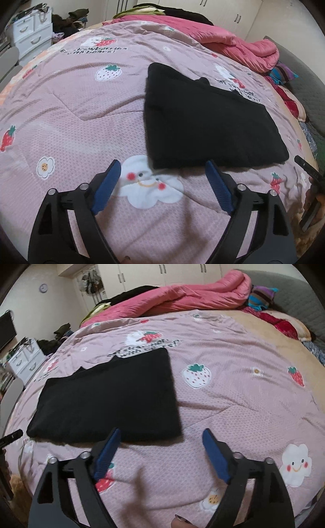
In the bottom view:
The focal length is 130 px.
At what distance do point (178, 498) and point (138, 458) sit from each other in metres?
0.07

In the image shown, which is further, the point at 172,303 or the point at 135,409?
the point at 172,303

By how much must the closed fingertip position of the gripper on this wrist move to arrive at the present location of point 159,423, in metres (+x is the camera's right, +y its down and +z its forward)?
(-0.004, 0.001, 0.049)

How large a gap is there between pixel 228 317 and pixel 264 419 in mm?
554

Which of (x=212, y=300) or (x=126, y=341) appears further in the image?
(x=212, y=300)

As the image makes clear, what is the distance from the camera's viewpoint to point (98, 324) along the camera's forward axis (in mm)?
574

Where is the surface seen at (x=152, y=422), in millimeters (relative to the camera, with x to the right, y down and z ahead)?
(-13, 37, 181)

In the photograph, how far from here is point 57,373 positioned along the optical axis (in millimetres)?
394

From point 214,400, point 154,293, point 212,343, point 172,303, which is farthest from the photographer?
point 172,303

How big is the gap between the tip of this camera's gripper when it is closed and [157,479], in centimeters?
6.2

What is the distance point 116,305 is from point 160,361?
0.81 metres

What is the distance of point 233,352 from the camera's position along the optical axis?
271 mm

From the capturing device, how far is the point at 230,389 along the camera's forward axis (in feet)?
0.67

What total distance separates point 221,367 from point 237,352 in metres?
0.09

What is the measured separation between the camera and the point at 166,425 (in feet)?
0.57

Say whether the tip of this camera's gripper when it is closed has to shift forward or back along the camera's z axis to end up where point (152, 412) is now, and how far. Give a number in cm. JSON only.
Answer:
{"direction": "forward", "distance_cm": 6.4}

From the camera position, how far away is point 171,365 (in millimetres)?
280

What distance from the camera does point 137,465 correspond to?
0.14m

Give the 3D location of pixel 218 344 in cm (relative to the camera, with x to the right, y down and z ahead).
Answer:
(16.0, -14.9, 30.0)

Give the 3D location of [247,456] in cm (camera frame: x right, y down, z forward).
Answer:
(10.2, 7.0, 11.1)

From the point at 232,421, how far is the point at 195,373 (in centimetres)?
13.1

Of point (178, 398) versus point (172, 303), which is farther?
point (172, 303)

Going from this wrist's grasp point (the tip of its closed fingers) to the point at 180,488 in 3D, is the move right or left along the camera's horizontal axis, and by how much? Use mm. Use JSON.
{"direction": "right", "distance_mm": 20}

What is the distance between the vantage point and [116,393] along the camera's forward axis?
0.24m

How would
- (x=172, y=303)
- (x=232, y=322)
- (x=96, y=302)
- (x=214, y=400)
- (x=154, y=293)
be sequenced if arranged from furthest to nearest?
(x=96, y=302) → (x=172, y=303) → (x=154, y=293) → (x=232, y=322) → (x=214, y=400)

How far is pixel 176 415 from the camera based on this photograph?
18.2 cm

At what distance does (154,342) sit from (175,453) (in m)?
0.34
